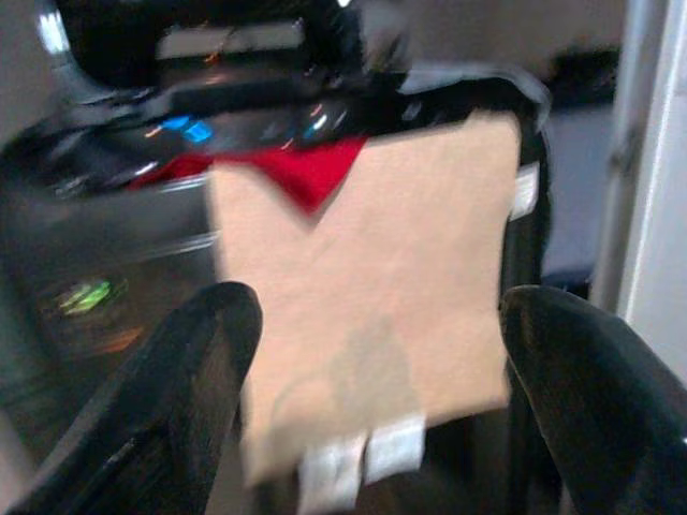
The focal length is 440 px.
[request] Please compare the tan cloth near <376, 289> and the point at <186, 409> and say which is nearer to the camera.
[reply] the point at <186, 409>
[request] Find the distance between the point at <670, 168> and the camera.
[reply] 43.3 centimeters
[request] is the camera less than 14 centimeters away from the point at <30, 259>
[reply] no
